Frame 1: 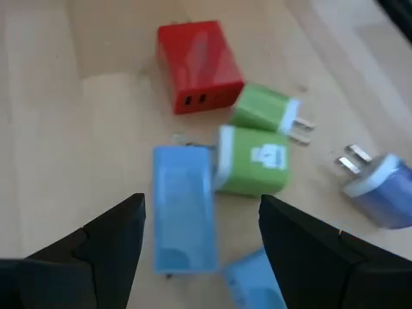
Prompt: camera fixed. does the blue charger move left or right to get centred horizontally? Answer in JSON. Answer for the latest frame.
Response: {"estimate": "left"}

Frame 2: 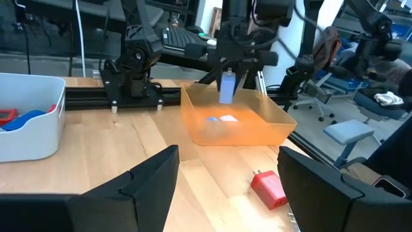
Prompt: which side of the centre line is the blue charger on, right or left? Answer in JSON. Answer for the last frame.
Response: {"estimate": "left"}

